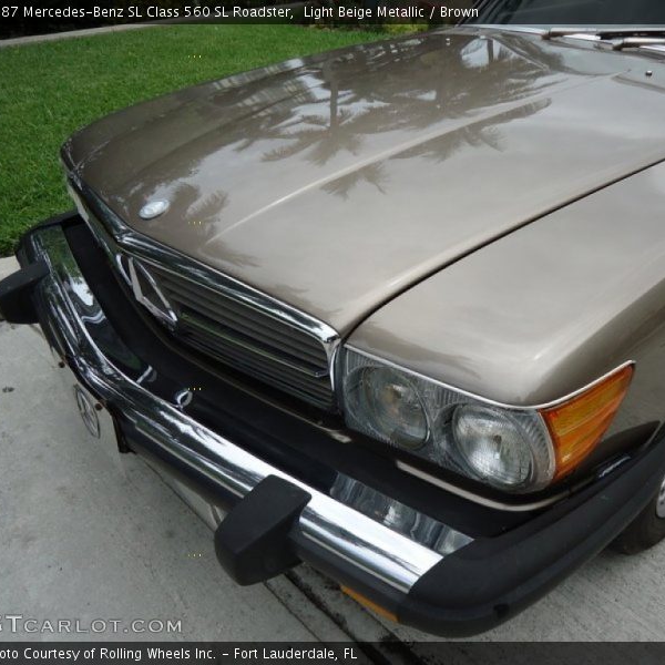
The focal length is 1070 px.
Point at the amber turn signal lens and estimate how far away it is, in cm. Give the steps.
Location: (585, 419)
Endpoints: (554, 479), (626, 365)
Span in the image = sqrt((626 - 554)^2 + (479 - 365)^2) = 135 px
Real span ≈ 19.1 cm
Distance from the camera = focal length * real span / span in the image = 1070 * 19.1 / 135 = 151.4 cm
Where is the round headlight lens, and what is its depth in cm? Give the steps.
Location: (492, 446)
Endpoints: (456, 409), (527, 482)
Span in the image = sqrt((527 - 456)^2 + (482 - 409)^2) = 102 px
Real span ≈ 14.4 cm
Distance from the camera = focal length * real span / span in the image = 1070 * 14.4 / 102 = 151.1 cm
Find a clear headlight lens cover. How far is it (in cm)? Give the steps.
Location: (447, 425)
Endpoints: (343, 382), (553, 469)
Span in the image = sqrt((553 - 343)^2 + (469 - 382)^2) = 227 px
Real span ≈ 32.4 cm
Distance from the camera = focal length * real span / span in the image = 1070 * 32.4 / 227 = 152.7 cm
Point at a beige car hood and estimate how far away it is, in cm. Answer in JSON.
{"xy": [396, 156], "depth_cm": 187.7}
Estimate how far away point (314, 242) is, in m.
1.671
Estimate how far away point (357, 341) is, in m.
1.528
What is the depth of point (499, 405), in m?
1.440
